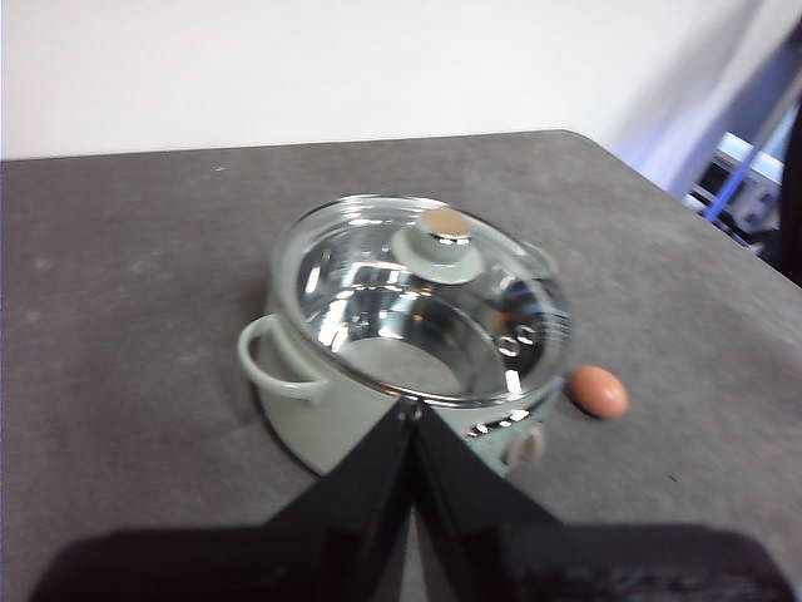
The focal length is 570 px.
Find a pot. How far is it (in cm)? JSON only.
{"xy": [402, 297], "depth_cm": 52.3}
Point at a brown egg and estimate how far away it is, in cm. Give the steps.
Pixel: (597, 391)
Edge pixels: (589, 413), (609, 372)
Span in the image = sqrt((609 - 589)**2 + (413 - 372)**2) = 46 px
True span ~ 4.5 cm
Depth = focal length * true span / span in the image = 570 * 4.5 / 46 = 55.8 cm
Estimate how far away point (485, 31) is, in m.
0.898
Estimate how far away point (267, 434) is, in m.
0.468
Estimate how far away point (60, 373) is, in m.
0.466
